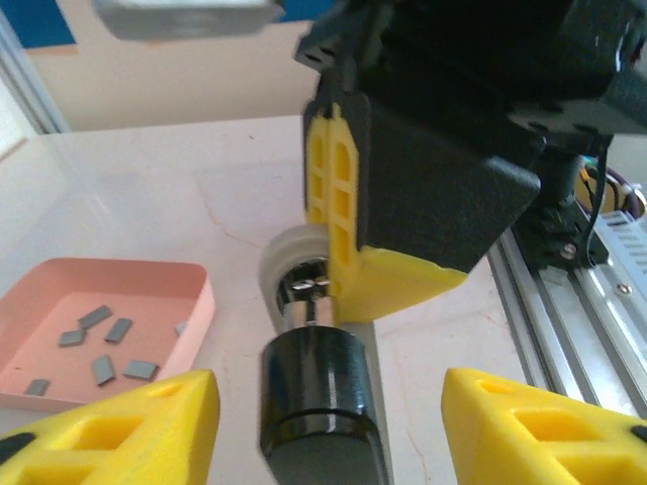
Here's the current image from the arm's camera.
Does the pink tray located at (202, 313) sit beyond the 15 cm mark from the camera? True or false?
true
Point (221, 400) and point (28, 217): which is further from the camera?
point (28, 217)
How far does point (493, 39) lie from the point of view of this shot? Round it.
9 cm
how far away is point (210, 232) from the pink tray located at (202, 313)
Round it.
14 cm
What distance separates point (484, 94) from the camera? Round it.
10 cm
